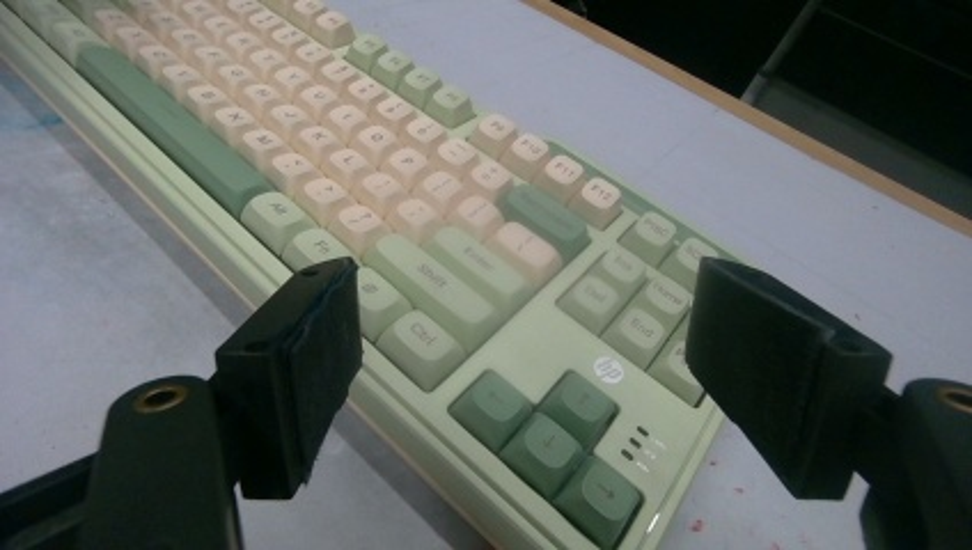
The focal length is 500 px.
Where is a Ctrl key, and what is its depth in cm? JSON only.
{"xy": [416, 342], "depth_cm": 15.0}
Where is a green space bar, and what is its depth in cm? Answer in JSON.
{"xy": [214, 166], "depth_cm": 18.1}
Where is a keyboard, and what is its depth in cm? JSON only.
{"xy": [299, 143], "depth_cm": 20.2}
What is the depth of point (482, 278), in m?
0.171
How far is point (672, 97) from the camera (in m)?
0.393
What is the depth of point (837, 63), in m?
1.328
